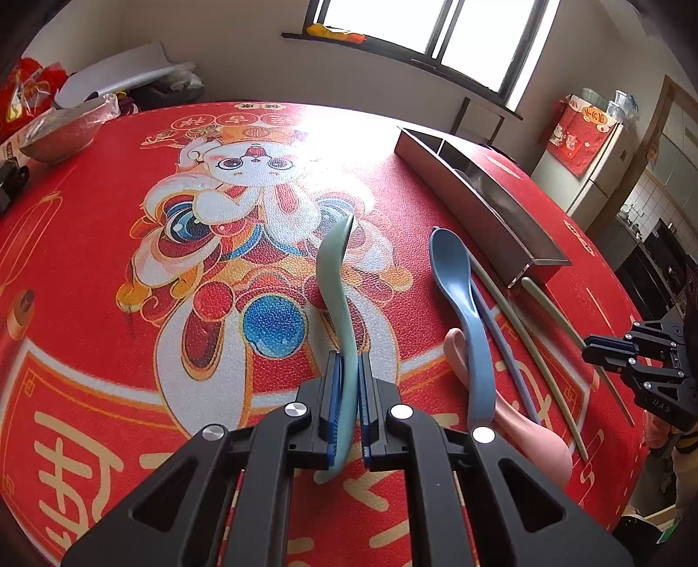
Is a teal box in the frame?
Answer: No
Find the distance between the sage-green plastic spoon and the camera. Answer in cm. Tell me briefly. If it isn't there, say 'none'.
Answer: About 13.5 centimeters.
Find the distance between the point at (272, 309) and the camera. Answer in cm. Tell me briefly.
Answer: Somewhere near 14.4 centimeters.
